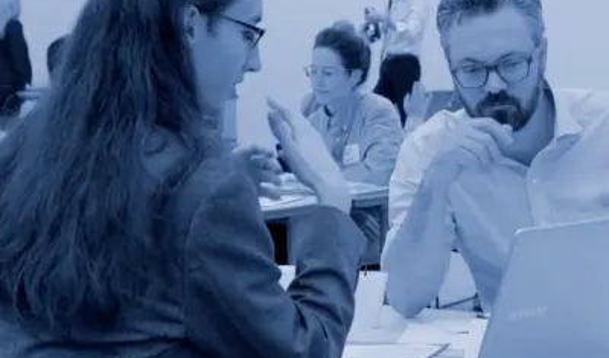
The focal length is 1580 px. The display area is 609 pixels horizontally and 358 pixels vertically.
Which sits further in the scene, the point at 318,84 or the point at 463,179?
the point at 318,84

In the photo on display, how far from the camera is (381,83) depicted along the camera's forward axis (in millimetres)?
10003

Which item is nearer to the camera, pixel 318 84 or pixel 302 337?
pixel 302 337

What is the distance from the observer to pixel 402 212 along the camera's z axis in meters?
3.10

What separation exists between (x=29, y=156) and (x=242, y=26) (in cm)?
32

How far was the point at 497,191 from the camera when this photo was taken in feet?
10.0

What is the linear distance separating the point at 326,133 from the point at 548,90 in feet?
9.93

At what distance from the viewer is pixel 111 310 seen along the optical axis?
1.90m

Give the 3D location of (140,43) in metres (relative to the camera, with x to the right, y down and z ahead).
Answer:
(-0.20, -0.17, 1.97)

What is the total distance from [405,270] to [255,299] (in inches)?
37.8

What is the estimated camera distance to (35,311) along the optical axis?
192 cm

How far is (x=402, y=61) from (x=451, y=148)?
7222 mm

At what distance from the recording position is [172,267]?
6.27 ft

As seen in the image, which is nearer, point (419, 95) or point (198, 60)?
point (198, 60)

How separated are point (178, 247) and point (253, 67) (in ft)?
1.26

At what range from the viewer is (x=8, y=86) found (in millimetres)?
10645

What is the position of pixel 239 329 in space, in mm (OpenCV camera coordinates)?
(-77, 181, 1917)

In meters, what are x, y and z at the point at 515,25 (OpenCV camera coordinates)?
(0.38, -0.28, 2.84)

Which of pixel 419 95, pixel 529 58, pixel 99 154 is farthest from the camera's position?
pixel 419 95

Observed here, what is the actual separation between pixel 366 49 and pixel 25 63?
5.32 meters

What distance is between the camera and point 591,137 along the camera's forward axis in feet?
10.1

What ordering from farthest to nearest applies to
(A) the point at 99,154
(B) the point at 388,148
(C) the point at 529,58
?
(B) the point at 388,148 > (C) the point at 529,58 > (A) the point at 99,154

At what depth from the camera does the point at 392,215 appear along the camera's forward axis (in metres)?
3.14
